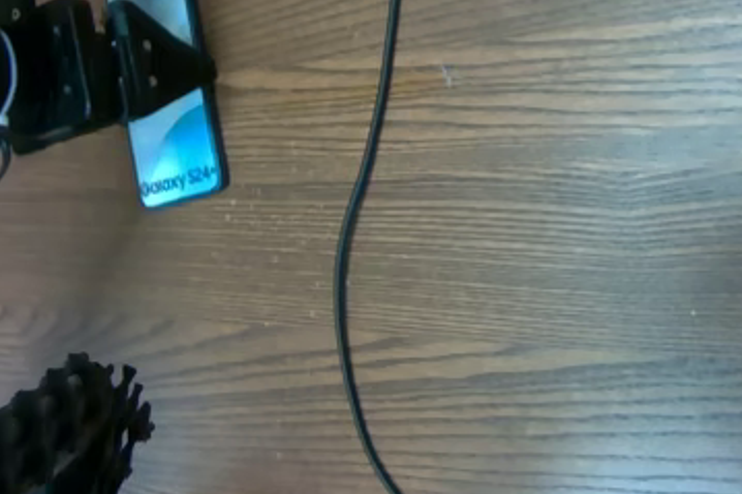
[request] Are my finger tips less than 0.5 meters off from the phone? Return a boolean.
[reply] true
